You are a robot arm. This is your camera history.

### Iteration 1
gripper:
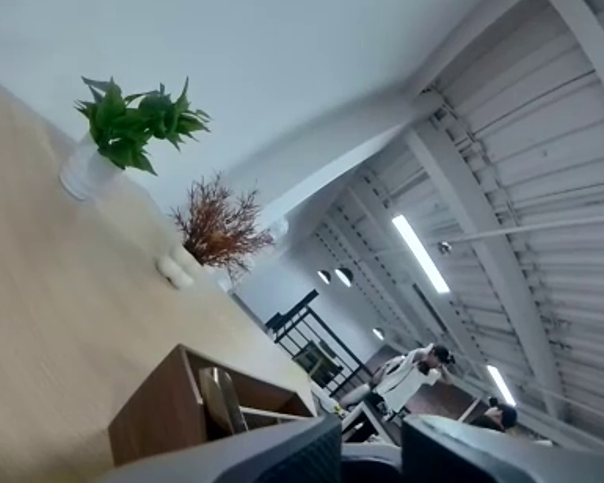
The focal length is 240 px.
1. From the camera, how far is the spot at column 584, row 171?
95 cm

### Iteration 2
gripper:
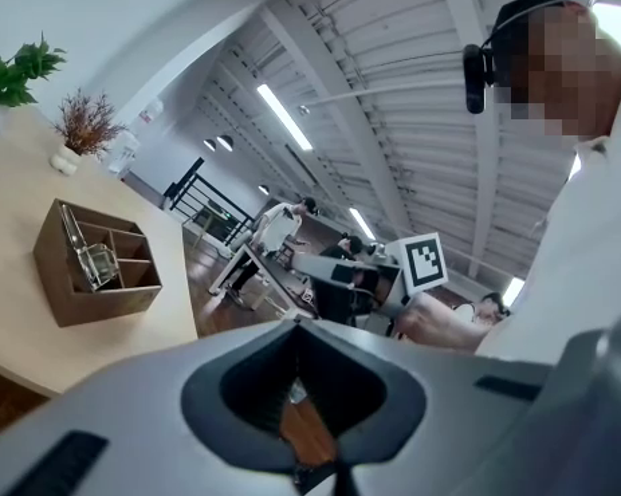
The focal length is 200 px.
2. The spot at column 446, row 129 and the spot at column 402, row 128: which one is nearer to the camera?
the spot at column 446, row 129
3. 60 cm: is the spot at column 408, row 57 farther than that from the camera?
yes
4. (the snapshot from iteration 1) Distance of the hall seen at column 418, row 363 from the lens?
177 cm
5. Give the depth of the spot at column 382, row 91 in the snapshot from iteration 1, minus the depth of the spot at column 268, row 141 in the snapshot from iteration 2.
-258 cm
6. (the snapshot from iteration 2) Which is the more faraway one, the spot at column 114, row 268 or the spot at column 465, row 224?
the spot at column 465, row 224
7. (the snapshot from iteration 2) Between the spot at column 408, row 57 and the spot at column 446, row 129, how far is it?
84 cm
